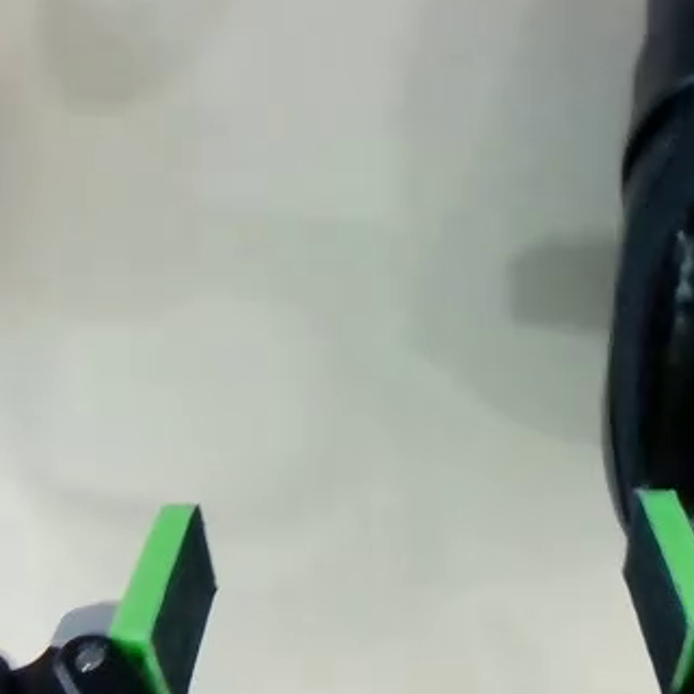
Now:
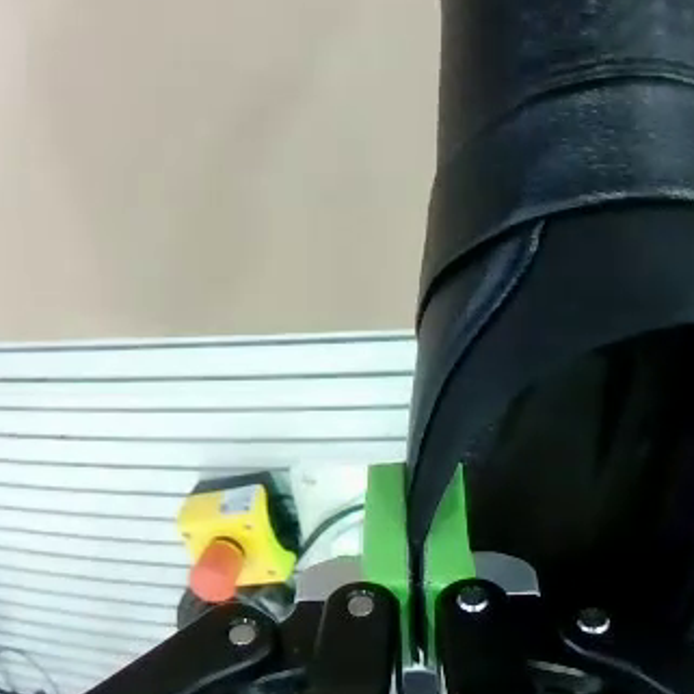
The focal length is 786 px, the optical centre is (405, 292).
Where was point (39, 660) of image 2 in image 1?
out of view
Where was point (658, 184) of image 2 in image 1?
moved
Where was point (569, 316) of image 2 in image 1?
on the gripper
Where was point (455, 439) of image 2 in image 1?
on the gripper
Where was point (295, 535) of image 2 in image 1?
out of view
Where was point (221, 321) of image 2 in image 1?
out of view
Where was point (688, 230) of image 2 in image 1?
on the gripper
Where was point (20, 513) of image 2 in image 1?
out of view
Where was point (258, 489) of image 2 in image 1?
out of view
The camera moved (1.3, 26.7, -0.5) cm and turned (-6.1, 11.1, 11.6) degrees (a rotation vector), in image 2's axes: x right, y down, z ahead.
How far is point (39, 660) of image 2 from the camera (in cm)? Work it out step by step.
Match in image 1: out of view, so can't triangulate
Estimated depth ≈ 83.4 cm
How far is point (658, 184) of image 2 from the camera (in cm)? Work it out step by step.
Match in image 1: it moved, so can't triangulate
Estimated depth ≈ 10.0 cm
